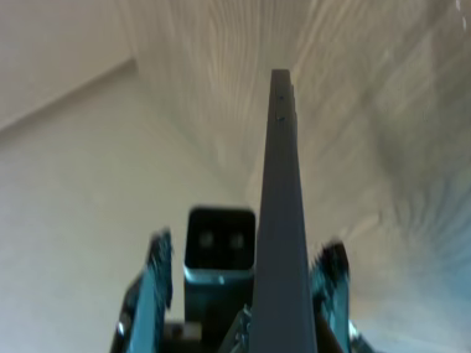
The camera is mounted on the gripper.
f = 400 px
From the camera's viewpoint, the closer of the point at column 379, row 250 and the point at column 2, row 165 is the point at column 379, row 250.
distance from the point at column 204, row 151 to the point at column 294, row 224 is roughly 81 cm
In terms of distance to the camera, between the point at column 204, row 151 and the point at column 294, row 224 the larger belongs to the point at column 204, row 151.
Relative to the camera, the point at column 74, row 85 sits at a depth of 86 cm.
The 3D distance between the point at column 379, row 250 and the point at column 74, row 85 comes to 68 cm.
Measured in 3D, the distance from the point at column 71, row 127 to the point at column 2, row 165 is 15 cm.
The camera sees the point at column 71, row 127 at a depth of 93 cm.
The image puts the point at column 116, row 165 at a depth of 91 cm.
